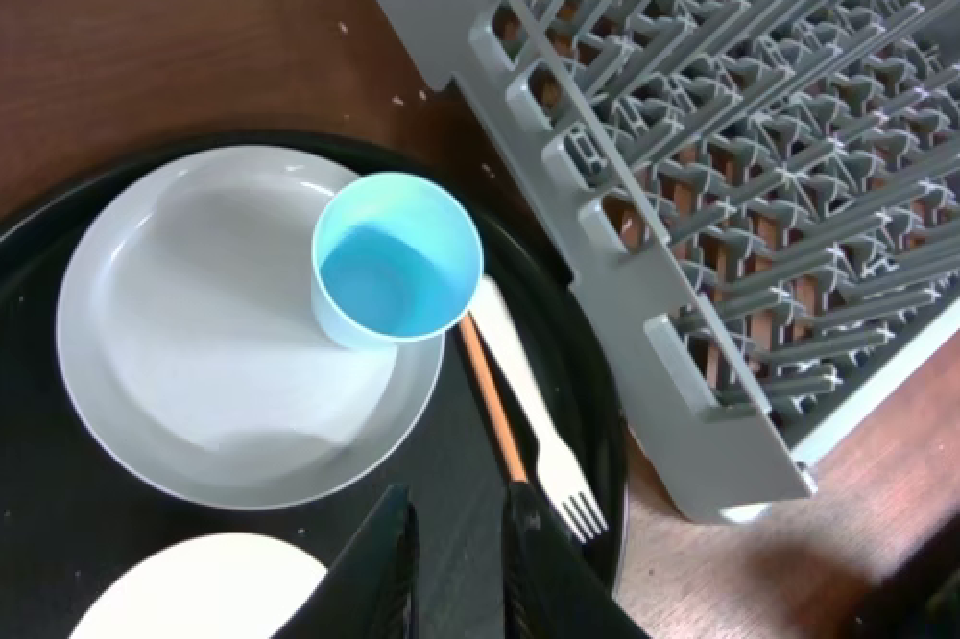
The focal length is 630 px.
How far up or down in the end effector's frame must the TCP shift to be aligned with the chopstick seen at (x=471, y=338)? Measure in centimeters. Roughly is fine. Down by 11 cm
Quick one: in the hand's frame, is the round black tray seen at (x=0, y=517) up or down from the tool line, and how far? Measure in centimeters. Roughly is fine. Down by 14 cm
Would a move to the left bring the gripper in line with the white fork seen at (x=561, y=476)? No
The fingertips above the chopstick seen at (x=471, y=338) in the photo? No
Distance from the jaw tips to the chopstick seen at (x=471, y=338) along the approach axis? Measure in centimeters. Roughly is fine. 24 cm
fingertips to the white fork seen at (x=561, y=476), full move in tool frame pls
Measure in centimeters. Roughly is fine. Right by 5 cm, down by 18 cm, forward by 20 cm
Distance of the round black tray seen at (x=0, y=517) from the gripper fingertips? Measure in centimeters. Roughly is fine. 28 cm
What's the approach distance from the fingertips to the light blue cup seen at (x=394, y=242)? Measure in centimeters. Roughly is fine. 24 cm
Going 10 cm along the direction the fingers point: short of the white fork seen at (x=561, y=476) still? Yes
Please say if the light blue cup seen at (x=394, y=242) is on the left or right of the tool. Left
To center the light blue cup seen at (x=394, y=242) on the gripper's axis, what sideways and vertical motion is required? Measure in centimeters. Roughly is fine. Left by 4 cm, down by 5 cm
